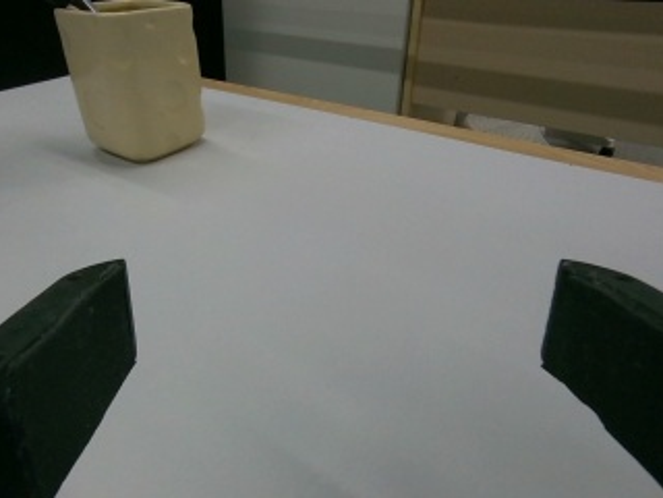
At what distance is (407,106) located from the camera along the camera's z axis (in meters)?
1.536

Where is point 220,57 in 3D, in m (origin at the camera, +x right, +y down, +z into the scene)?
(-0.390, -0.674, 1.551)

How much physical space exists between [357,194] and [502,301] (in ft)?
0.428

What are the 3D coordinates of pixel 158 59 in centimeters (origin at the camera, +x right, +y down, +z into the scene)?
(-12.7, -13.9, 32.0)

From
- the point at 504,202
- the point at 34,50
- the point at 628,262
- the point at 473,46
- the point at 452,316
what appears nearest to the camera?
the point at 452,316

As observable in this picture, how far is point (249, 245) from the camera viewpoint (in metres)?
0.263

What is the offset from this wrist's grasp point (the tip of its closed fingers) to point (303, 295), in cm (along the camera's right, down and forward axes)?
(-1.5, 1.5, 11.6)

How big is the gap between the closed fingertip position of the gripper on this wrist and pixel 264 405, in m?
0.084

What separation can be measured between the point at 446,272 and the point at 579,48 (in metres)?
1.257

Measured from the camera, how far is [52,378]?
0.064 metres

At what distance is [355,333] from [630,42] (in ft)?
4.326

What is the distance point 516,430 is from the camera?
0.562 feet

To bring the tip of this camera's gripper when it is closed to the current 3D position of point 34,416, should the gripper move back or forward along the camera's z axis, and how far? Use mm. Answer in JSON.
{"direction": "back", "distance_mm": 53}

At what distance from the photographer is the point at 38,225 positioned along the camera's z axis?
0.271 m

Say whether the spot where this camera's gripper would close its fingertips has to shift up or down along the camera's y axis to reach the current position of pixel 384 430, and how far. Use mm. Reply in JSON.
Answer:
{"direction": "down", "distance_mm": 58}

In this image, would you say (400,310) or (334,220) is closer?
(400,310)

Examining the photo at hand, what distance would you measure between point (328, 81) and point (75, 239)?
1479mm

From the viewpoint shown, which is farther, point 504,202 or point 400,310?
point 504,202

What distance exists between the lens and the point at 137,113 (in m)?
0.326

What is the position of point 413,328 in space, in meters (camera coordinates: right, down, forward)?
(0.038, 0.037, 0.213)

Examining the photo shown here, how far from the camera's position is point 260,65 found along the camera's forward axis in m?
1.704

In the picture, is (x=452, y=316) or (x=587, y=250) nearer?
(x=452, y=316)

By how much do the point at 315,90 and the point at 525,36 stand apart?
0.698 m

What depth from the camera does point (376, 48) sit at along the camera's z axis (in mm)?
1469

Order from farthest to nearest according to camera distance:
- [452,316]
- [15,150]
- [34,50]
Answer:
[34,50], [15,150], [452,316]

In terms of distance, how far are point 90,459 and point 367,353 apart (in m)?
0.114

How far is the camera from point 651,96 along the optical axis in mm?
1198
